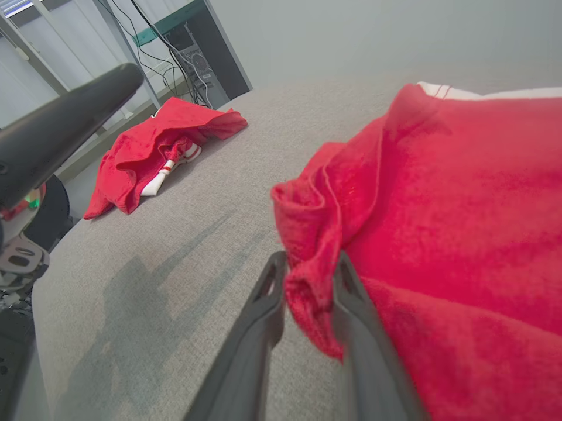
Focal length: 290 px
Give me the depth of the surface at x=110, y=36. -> 224.0 centimetres
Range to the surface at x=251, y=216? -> 22.6 centimetres
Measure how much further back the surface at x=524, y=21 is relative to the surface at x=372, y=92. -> 12.1 centimetres
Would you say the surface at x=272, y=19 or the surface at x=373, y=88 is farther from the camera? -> The surface at x=272, y=19
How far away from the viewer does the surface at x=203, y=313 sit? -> 18.1 centimetres
